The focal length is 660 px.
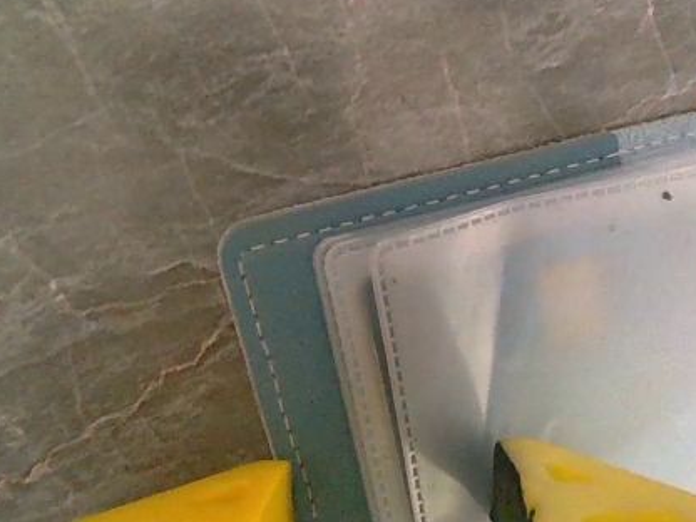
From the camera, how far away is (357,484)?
9.8cm

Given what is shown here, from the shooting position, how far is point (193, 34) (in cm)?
8.2

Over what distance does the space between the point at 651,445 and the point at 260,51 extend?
8.4 centimetres

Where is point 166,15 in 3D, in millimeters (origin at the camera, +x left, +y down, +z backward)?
(22, -30, -81)

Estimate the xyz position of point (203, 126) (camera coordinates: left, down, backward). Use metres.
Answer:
(0.019, -0.017, -0.085)

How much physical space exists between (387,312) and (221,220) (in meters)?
0.026

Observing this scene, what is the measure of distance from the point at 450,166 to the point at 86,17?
50 millimetres

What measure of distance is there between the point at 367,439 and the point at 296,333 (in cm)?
1.9

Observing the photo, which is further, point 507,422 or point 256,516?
point 507,422

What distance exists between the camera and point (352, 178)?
0.090 m

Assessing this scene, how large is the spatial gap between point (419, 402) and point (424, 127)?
0.039 metres

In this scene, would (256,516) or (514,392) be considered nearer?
(256,516)

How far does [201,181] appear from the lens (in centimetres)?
8.7

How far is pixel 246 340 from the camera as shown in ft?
0.303

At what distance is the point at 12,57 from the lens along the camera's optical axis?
80 mm

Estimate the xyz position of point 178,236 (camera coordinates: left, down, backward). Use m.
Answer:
(0.022, -0.003, -0.088)

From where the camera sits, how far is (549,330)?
0.095 meters

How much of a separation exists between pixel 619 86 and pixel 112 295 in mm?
77

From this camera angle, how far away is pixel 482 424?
0.097 metres

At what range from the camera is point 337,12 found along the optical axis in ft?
0.276

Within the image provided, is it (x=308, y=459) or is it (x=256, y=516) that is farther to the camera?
(x=308, y=459)
